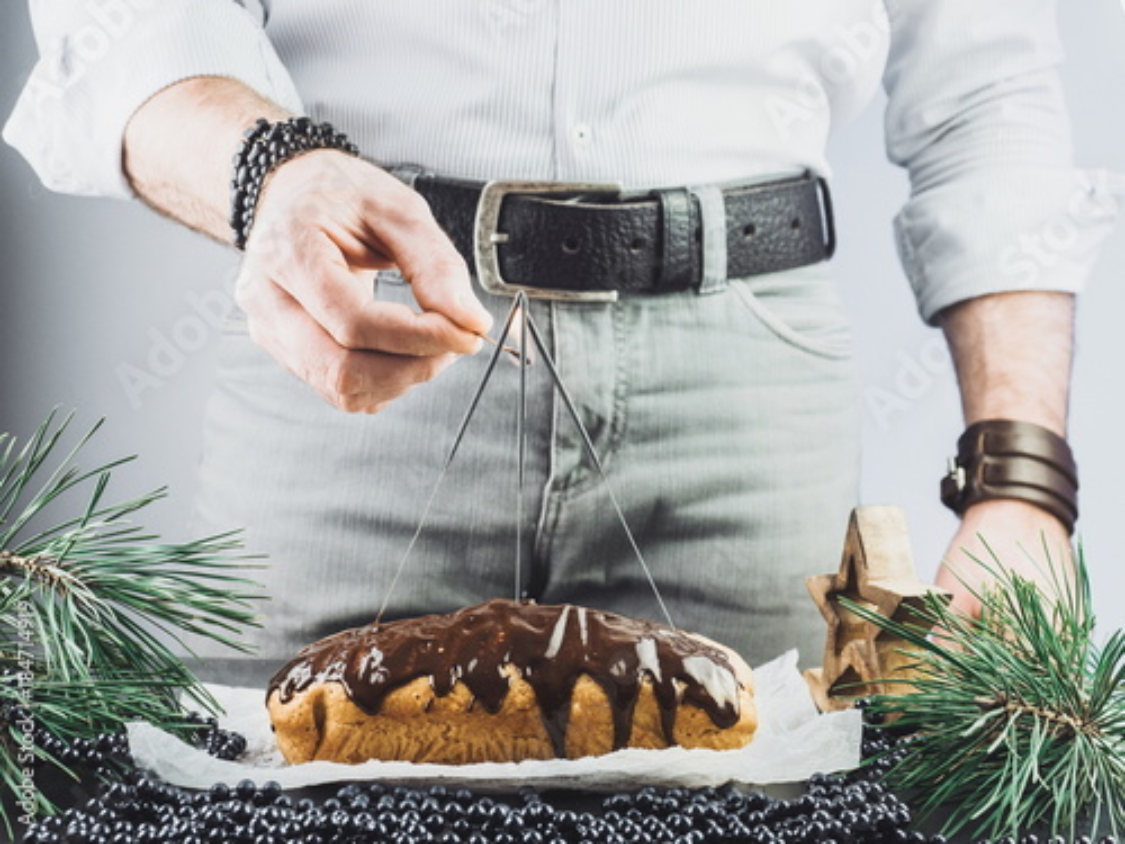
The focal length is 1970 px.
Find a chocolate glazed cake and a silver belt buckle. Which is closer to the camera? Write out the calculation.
Chocolate glazed cake: at (509, 687), depth ≈ 85.4 cm
Silver belt buckle: at (496, 237), depth ≈ 110.3 cm
Compare the depths: 85.4 < 110.3
Closer to the camera: chocolate glazed cake
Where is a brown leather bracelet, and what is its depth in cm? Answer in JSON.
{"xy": [1013, 469], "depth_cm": 113.9}
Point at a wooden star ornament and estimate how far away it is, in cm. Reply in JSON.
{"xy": [871, 590], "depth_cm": 92.0}
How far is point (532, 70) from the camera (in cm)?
116.5
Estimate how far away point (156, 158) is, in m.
1.096
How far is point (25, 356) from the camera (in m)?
1.272
